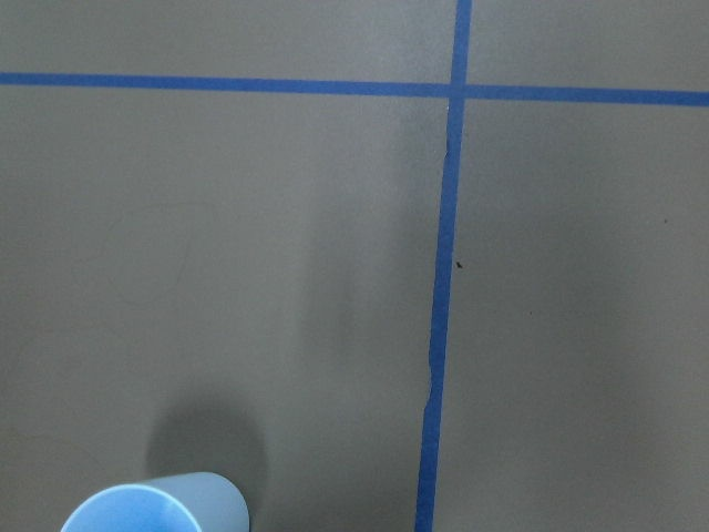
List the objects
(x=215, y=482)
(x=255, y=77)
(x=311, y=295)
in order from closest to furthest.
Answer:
(x=215, y=482), (x=311, y=295), (x=255, y=77)

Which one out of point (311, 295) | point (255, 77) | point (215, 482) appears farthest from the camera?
point (255, 77)

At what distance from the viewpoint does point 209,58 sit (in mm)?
368

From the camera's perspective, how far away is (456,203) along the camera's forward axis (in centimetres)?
32.5

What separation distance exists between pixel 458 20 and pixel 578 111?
0.337 feet

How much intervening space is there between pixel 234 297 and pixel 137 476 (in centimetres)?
12.5

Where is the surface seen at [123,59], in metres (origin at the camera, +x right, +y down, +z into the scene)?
(-0.171, -0.151, 0.377)

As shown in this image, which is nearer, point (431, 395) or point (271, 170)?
point (431, 395)

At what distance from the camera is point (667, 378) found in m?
0.293

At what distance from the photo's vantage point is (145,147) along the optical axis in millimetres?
360

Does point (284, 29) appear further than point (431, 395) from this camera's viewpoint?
Yes

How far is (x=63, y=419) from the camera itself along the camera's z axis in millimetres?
330

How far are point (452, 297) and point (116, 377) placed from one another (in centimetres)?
22.1

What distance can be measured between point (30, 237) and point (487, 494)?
1.132 feet

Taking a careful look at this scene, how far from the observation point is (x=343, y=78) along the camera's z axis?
352mm

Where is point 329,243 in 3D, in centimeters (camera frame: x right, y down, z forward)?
(-1.6, -1.4, 33.0)

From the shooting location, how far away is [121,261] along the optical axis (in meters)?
0.346

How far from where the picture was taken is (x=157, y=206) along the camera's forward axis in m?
0.350

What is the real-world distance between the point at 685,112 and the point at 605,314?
0.457ft

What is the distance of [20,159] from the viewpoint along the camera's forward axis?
37.1 cm

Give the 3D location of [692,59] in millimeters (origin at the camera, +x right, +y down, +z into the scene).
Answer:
(216, -131, 325)

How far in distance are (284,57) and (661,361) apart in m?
0.312
